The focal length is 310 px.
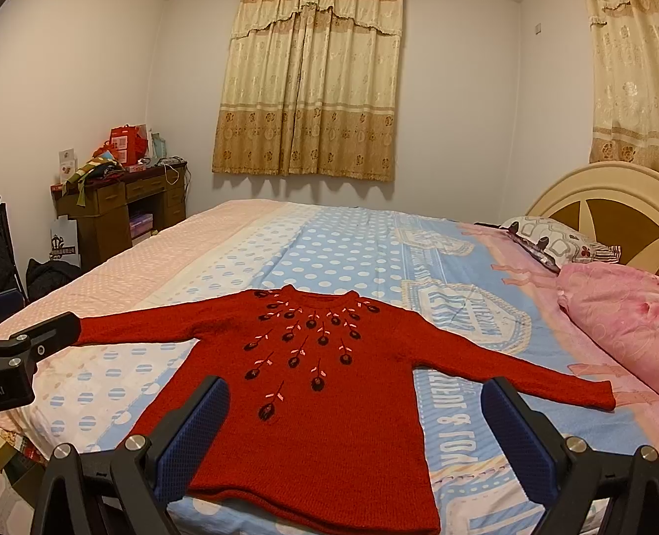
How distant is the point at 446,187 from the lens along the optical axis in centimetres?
221.6

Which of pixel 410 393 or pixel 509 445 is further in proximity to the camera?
pixel 410 393

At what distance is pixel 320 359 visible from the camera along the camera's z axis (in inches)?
18.17

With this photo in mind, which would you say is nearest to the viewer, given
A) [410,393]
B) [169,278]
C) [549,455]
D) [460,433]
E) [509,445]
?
[549,455]

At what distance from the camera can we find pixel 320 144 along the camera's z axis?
2.221 m

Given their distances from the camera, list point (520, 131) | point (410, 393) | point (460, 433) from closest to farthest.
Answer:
1. point (460, 433)
2. point (410, 393)
3. point (520, 131)

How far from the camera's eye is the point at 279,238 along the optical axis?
3.359ft

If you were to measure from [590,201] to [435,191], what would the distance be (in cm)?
130.6

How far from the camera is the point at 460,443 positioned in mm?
290

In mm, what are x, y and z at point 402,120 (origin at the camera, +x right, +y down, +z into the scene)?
(534, -1132, 2096)

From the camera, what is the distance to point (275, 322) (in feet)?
1.846

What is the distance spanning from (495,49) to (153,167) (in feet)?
9.520

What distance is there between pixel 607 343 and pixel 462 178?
1960mm

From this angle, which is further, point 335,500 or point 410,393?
point 410,393

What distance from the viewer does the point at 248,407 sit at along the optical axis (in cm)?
34.7

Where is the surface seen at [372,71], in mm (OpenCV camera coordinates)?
(289, -1491, 1946)

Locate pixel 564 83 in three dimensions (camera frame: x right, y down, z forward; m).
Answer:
(1.345, -1.150, 1.153)

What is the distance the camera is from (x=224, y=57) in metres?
2.076

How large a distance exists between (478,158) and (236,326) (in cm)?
225.7

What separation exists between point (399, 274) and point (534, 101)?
6.191 ft

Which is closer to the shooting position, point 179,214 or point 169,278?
point 169,278

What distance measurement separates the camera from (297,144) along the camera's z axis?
7.306 feet

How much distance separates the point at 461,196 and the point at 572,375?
6.720 feet
